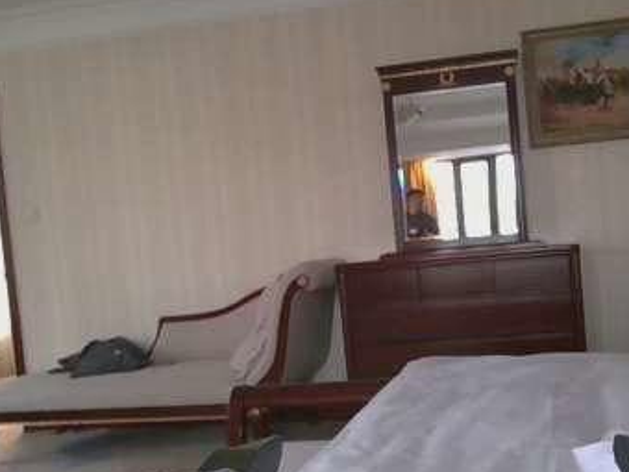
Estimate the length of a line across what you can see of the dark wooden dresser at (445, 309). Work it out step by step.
Actual size ≈ 114.2 cm
Edge pixels: (342, 321), (581, 294)
Size in the image = √((581 − 342)² + (321 − 294)²) = 241 px
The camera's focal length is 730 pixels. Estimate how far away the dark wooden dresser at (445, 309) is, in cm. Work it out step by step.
Distance from the camera = focal length × actual size / size in the image = 730 × 114.2 / 241 = 345.9 cm
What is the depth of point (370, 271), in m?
3.511
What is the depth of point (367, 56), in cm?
390.4
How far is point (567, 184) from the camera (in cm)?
378.7
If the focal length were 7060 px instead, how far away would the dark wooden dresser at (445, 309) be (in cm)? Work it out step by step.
Distance from the camera = focal length × actual size / size in the image = 7060 × 114.2 / 241 = 3345.4 cm
